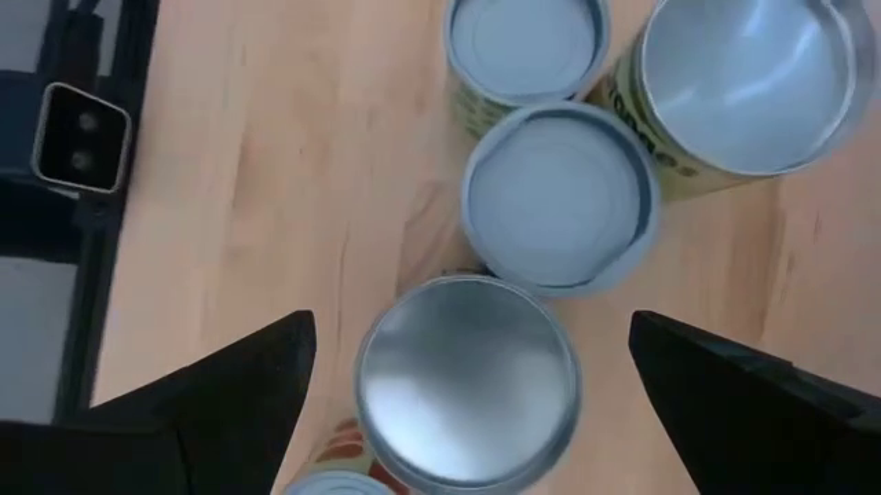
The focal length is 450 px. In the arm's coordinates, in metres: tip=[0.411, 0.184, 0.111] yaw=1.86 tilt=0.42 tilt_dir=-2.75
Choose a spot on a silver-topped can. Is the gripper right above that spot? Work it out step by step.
Silver-topped can: at (465, 377)
Spot straight below the gripper: (476, 317)
Error right in the image: about -0.003 m
Error up in the image: about -0.018 m
Image right, in the arm's axes = (cos(yaw), sin(yaw)) = (cos(1.86), sin(1.86)) = (-0.285, 0.958)
Image up, in the arm's axes = (-sin(yaw), cos(yaw)) = (-0.958, -0.285)
Move = error right * image right + error up * image up = -0.003 * (-0.285, 0.958) + (-0.018) * (-0.958, -0.285) = (0.018, 0.002) m
Goal = tip + move = (0.411, 0.184) + (0.018, 0.002) = (0.429, 0.186) m
Distance to move = sqrt(0.018^2 + 0.002^2) = 0.018 m
Lined up (within 0.02 m)? 0.018 < 0.02, so yes
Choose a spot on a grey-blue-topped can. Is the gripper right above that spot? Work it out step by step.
Grey-blue-topped can: at (558, 195)
Spot straight below the gripper: (476, 317)
Error right in the image: about 0.028 m
Error up in the image: about 0.039 m
Image right, in the arm's axes = (cos(yaw), sin(yaw)) = (cos(1.86), sin(1.86)) = (-0.285, 0.958)
Image up, in the arm's axes = (-sin(yaw), cos(yaw)) = (-0.958, -0.285)
Move = error right * image right + error up * image up = 0.028 * (-0.285, 0.958) + 0.039 * (-0.958, -0.285) = (-0.045, 0.016) m
Goal = tip + move = (0.411, 0.184) + (-0.045, 0.016) = (0.366, 0.200) m
Distance to move = sqrt((-0.045)^2 + 0.016^2) = 0.048 m
Lined up (within 0.02 m)? 0.048 >= 0.02, so no
